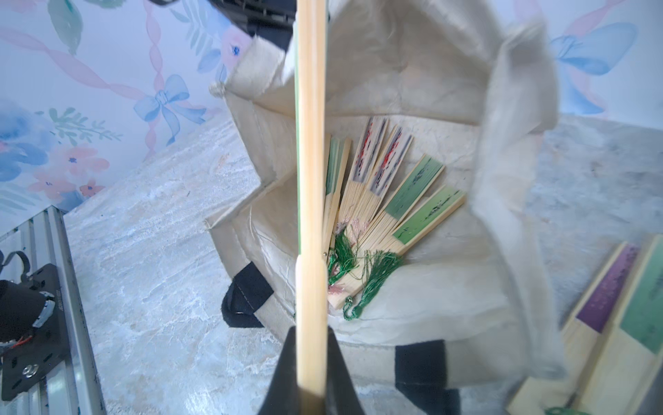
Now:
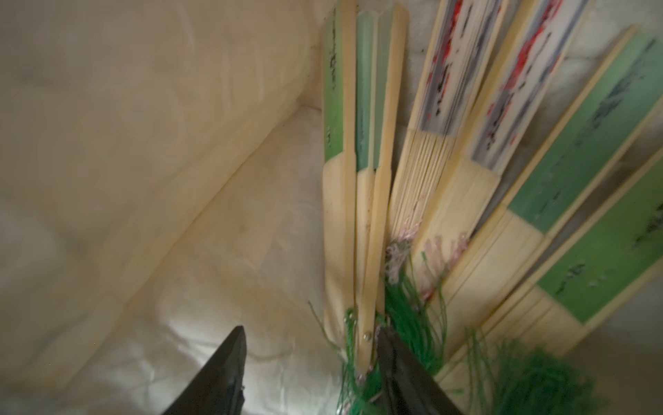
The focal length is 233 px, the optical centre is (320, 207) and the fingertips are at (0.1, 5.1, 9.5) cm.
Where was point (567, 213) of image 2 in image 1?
[405, 213]
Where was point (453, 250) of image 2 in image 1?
[364, 225]
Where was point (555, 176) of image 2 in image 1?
[401, 199]
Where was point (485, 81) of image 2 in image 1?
[375, 165]
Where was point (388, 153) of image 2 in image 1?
[339, 188]
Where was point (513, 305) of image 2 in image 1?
[387, 240]
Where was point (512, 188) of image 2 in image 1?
[386, 203]
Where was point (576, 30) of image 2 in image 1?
[406, 153]
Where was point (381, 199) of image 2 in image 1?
[335, 204]
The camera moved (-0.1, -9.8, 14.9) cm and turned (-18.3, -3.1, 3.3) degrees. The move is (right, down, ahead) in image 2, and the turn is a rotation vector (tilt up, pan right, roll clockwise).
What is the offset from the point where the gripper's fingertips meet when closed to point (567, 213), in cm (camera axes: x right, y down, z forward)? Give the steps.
Match in image 1: (405, 213)
Lens distortion: small
Without the rotation = (405, 213) rotated by (18.3, 3.1, -3.3) degrees = (422, 130)
Disparity in x = 422 − 567 = -145 px
Pixels from centre = 422 − 320 = 102 px
Depth = (focal length × move right − pixels from centre × move ahead) ÷ disparity = (233 × (-0.1) − 102 × 14.9) ÷ (-145) = (-23.3 − 1519.8) ÷ (-145) = -1543.1 ÷ (-145) = 10.6 cm
Right of the camera = (x − centre x) × depth ÷ focal length = (567 − 320) × 10.6 ÷ 233 = 11.2 cm
Down from the camera = (y − centre y) × depth ÷ focal length = (213 − 207) × 10.6 ÷ 233 = 0.3 cm
From the fingertips = (right, down, depth) − fingertips = (11.2, 0.3, 10.6) − (0.1, 5.1, 9.5) = (11.1, -4.8, 1.1) cm
Is that point where the fingertips would close? no
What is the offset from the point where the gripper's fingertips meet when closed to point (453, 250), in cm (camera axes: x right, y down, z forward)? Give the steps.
Match in image 1: (364, 225)
Lens distortion: small
Without the rotation = (364, 225) rotated by (18.3, 3.1, -3.3) degrees = (378, 146)
Disparity in y = 146 − 250 = -104 px
Pixels from centre = 146 − 207 = -61 px
Depth = (focal length × move down − pixels from centre × move ahead) ÷ disparity = (233 × (-9.8) − (-61) × 14.9) ÷ (-104) = (-2283.4 − (-908.9)) ÷ (-104) = -1374.5 ÷ (-104) = 13.2 cm
Right of the camera ≈ 7.6 cm
Down from the camera ≈ 2.3 cm
From the fingertips = (right, down, depth) − fingertips = (7.6, 2.3, 13.2) − (0.1, 5.1, 9.5) = (7.5, -2.8, 3.7) cm
Is that point where the fingertips would close? no
